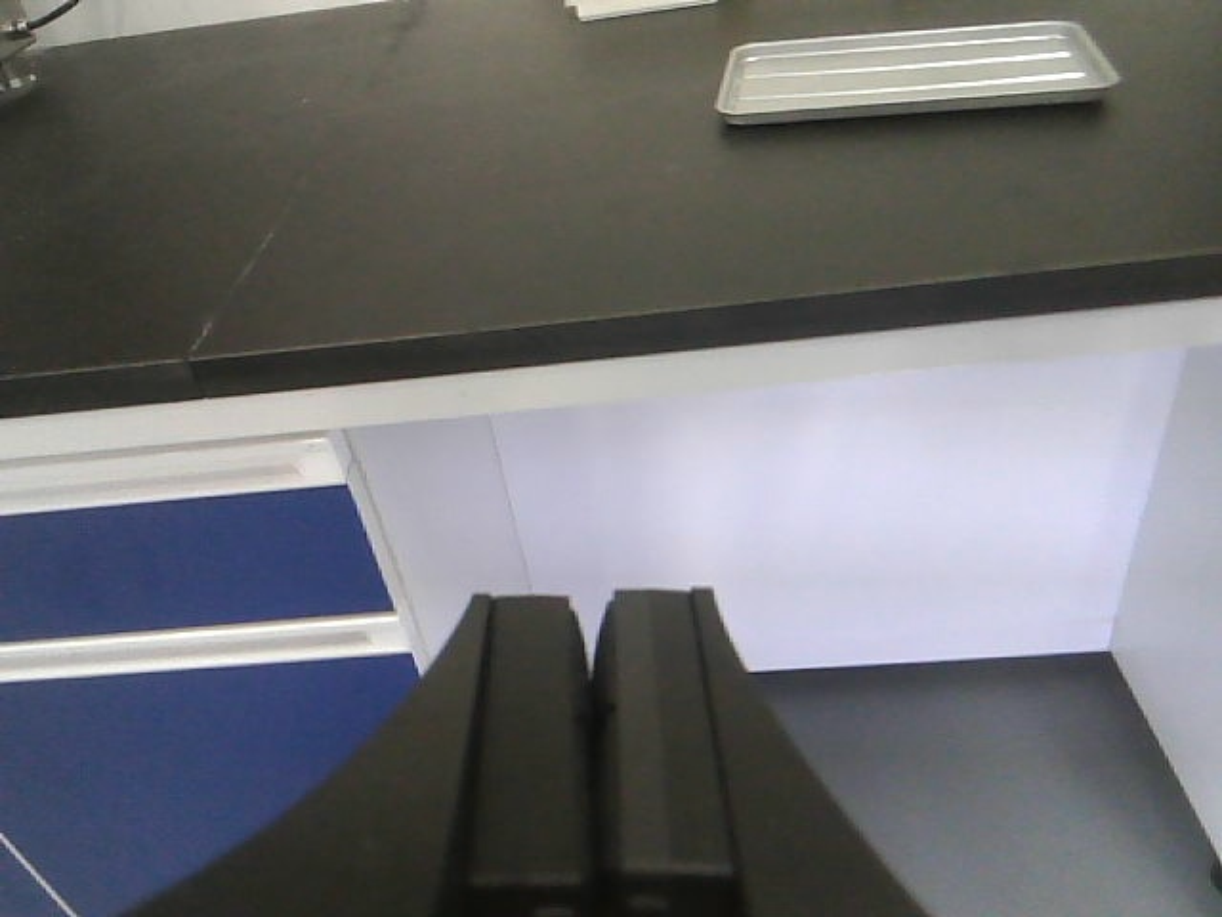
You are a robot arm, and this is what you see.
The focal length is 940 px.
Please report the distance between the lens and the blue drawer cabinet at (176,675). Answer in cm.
The camera is 66.5 cm from the blue drawer cabinet at (176,675).

